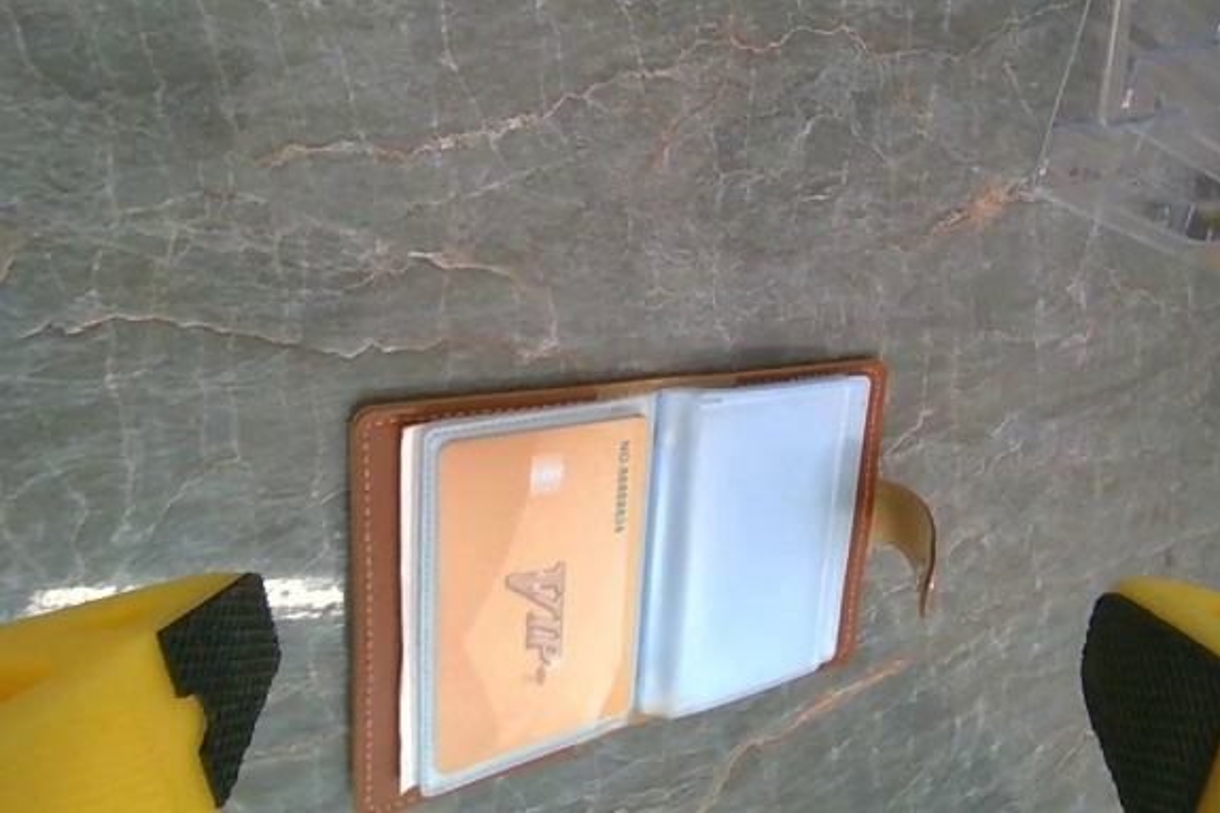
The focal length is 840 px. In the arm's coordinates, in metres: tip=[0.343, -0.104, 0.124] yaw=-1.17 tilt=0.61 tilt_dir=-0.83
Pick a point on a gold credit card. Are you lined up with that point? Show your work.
Gold credit card: pixel (539, 506)
Where the gripper would land, going straight down: (404, 358)
Gap right in the picture ≈ 0.024 m
Gap up in the picture ≈ -0.040 m
Picture right, in the arm's axes = (cos(yaw), sin(yaw)) = (cos(-1.17), sin(-1.17)) = (0.390, -0.921)
Picture up, in the arm's axes = (-sin(yaw), cos(yaw)) = (0.921, 0.390)
Move = gap right × picture right + gap up × picture up = 0.024 × (0.390, -0.921) + (-0.040) × (0.921, 0.390) = (-0.027, -0.038) m
New position = tip + move = (0.343, -0.104) + (-0.027, -0.038) = (0.316, -0.142) m
Distance to move = √((-0.027)² + (-0.038)²) = 0.047 m
Lined up (within 0.02 m)? 0.047 ≥ 0.02, so no
